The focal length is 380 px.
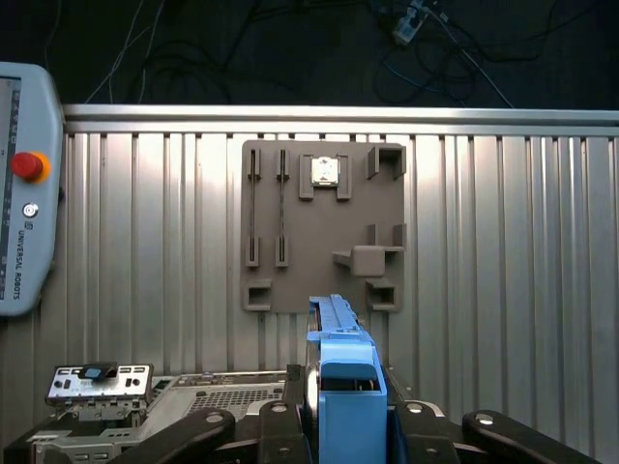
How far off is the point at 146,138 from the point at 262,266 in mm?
220

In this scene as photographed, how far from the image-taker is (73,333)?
473 mm

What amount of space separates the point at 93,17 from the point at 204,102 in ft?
1.555

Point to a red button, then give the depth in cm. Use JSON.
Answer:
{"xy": [25, 165], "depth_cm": 42.3}

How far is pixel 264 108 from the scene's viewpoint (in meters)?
0.492

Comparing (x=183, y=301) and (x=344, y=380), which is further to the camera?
(x=183, y=301)

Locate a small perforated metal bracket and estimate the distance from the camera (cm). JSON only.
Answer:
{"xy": [98, 382], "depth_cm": 34.8}

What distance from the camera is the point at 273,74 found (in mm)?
1297

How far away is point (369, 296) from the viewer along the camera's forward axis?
1.534ft

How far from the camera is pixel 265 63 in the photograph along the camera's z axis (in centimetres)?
129.7

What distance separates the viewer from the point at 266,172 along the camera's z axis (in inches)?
18.88

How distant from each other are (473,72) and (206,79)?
3.024 ft

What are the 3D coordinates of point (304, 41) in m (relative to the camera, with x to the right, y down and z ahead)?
(-0.017, -0.670, 1.304)

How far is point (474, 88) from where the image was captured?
4.344 feet

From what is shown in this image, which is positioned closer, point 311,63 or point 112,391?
point 112,391

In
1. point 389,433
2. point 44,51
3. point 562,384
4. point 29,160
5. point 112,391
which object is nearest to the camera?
point 389,433

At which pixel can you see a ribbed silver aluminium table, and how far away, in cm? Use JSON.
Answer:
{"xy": [503, 243], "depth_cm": 50.2}

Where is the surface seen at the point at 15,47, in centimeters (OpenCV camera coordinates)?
(-98.0, -63.1, 126.8)

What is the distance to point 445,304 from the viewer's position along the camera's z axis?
0.496 metres

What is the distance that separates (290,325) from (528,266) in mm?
322
